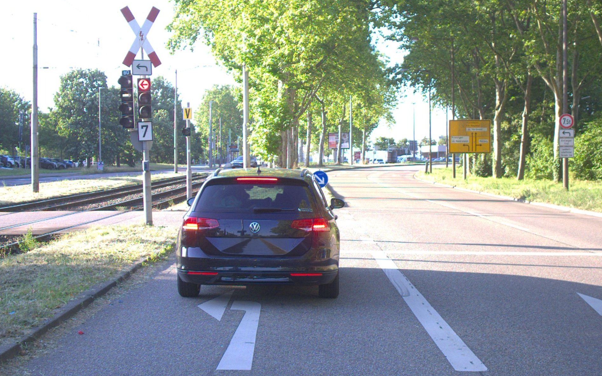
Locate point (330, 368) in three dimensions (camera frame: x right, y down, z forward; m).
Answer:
(0.23, 1.35, 8.23)

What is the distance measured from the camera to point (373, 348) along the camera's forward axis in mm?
9149

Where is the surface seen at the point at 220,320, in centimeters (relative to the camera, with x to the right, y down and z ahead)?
(-80, 130, 1080)

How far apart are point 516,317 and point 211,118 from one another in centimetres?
2443

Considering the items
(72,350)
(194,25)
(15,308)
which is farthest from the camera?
(194,25)

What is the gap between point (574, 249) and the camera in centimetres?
1970

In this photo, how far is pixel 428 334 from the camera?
9.91 metres

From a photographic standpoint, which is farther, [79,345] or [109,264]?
[109,264]

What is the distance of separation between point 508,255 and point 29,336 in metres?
11.0

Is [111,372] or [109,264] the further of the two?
[109,264]

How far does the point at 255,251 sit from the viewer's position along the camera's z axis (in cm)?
1129

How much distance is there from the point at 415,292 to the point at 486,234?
10.7m

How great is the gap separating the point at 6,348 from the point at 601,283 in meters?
8.52

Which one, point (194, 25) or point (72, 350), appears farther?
point (194, 25)

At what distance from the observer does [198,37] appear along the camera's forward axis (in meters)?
71.5

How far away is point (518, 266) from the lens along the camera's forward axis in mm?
16394

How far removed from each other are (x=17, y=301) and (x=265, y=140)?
121 ft

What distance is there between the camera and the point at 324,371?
8.17m

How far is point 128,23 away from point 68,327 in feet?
42.6

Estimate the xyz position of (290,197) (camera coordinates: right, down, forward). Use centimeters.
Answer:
(-11, 10, 1140)

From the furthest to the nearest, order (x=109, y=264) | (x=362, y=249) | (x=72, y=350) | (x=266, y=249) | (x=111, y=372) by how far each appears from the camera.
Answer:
(x=362, y=249), (x=109, y=264), (x=266, y=249), (x=72, y=350), (x=111, y=372)

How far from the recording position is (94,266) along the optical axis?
14.4 meters

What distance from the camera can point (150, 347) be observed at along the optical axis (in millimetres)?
9061
